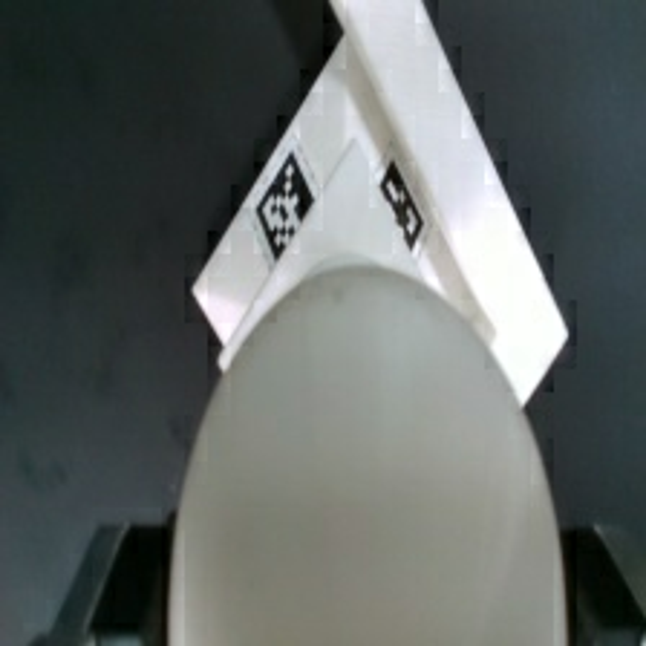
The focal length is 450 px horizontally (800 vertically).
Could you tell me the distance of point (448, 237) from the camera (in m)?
0.176

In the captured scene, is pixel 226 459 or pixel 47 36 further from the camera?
pixel 47 36

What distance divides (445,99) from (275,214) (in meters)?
0.069

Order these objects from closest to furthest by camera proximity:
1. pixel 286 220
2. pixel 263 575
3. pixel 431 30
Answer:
pixel 263 575 → pixel 431 30 → pixel 286 220

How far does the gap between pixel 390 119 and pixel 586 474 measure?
0.446 ft

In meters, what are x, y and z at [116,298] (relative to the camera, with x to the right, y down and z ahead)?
(-0.092, -0.005, 0.200)

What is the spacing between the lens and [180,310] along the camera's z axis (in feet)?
0.662

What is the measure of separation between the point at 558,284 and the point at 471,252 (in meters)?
0.061

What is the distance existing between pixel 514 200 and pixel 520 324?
40 mm

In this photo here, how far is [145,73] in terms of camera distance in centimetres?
18.8

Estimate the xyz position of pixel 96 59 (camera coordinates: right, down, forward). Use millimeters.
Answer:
(-94, -60, 187)

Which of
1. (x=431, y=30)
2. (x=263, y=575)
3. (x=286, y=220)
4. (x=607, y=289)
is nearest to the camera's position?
(x=263, y=575)

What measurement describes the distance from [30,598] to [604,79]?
0.960 feet

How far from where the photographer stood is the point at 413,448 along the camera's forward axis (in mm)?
68

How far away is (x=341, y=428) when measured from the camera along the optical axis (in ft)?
0.222

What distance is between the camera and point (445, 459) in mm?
68

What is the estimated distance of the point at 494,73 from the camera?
19.3cm

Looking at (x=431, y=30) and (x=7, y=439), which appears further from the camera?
(x=7, y=439)

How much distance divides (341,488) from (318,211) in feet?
0.252

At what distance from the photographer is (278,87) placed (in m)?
0.191

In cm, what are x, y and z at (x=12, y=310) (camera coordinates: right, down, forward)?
(-13.7, -0.2, 19.9)

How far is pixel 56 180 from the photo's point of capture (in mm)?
193

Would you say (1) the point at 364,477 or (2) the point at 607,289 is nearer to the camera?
(1) the point at 364,477
